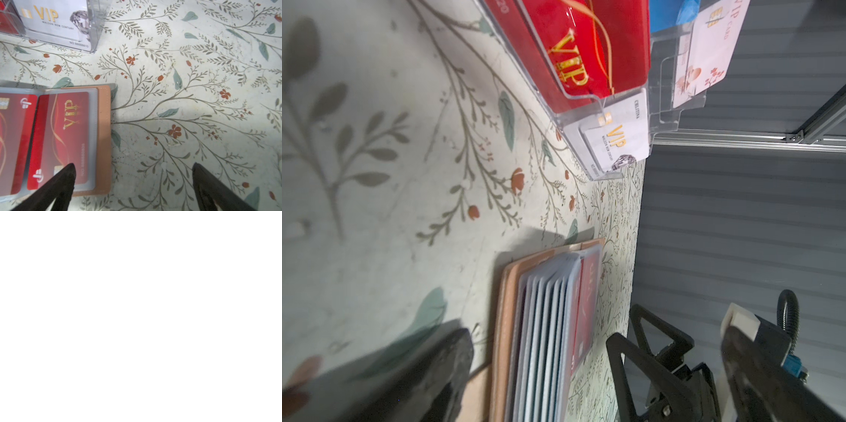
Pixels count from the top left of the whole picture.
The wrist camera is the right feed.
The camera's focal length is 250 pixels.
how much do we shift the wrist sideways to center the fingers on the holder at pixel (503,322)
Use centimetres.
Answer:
3.7 to the left
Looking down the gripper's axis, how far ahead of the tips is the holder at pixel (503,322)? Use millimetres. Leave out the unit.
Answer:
12
